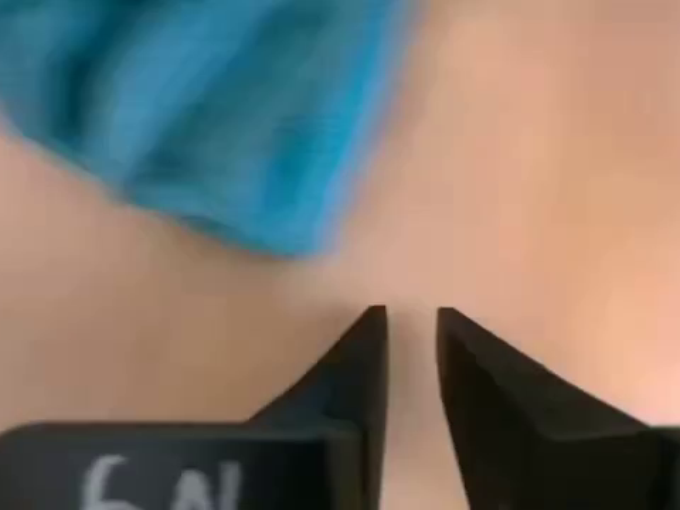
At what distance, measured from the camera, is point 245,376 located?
0.346 ft

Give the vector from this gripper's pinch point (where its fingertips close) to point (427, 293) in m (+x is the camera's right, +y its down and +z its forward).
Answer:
(0.006, -0.009, 0.009)

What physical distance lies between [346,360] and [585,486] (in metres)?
0.040

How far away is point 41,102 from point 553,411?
10.2cm

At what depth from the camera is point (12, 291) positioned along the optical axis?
96 millimetres

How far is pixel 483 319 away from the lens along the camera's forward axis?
121mm

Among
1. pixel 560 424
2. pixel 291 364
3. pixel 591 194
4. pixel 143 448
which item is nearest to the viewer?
pixel 143 448

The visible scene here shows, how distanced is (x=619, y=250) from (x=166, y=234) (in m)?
0.126

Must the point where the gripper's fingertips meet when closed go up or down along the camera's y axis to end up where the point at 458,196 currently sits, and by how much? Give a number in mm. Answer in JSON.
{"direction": "up", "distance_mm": 34}

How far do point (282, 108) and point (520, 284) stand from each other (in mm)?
78

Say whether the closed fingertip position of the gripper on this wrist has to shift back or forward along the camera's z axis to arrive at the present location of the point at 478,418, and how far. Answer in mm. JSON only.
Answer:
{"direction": "back", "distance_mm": 33}

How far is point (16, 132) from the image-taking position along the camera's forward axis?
0.318 ft

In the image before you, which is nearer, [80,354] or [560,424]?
[560,424]

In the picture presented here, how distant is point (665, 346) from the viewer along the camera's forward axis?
0.136 metres

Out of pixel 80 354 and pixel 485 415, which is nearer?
pixel 485 415

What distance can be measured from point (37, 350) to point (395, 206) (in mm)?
84

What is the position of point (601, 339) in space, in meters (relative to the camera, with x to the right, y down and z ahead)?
(0.076, 0.024, 0.130)

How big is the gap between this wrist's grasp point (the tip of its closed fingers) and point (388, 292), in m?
0.012

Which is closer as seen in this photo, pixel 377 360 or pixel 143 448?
pixel 143 448

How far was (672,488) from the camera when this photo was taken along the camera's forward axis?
3.5 centimetres

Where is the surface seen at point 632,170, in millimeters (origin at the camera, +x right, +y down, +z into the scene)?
(90, -26, 138)

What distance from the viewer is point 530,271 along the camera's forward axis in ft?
0.413

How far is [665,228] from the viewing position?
0.139 metres

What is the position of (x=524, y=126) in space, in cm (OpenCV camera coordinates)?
(5.3, -3.7, 12.9)

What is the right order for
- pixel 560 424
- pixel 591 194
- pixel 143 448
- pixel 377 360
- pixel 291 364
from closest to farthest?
1. pixel 143 448
2. pixel 560 424
3. pixel 377 360
4. pixel 291 364
5. pixel 591 194

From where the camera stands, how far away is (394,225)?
116mm

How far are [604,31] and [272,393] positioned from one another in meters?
0.145
